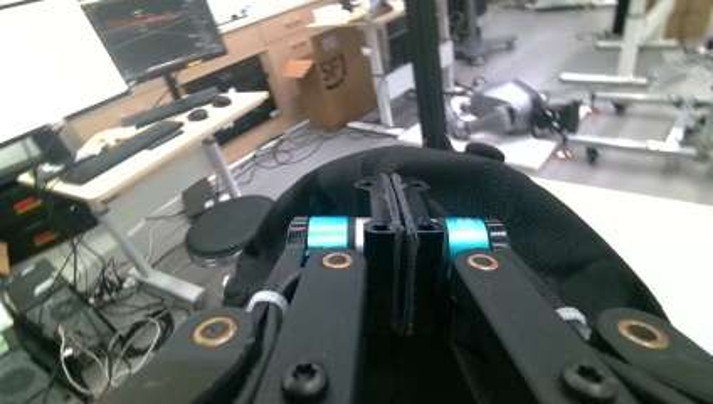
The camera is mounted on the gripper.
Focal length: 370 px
Between the surface at [185, 17] and the surface at [306, 132], the one lying at greater depth is the surface at [306, 132].
Relative to the camera, the surface at [676, 140] is deeper than the surface at [88, 169] by 0.40 m.
In the depth comparison of the surface at [197, 263] and the surface at [586, 69], the closer one is the surface at [197, 263].
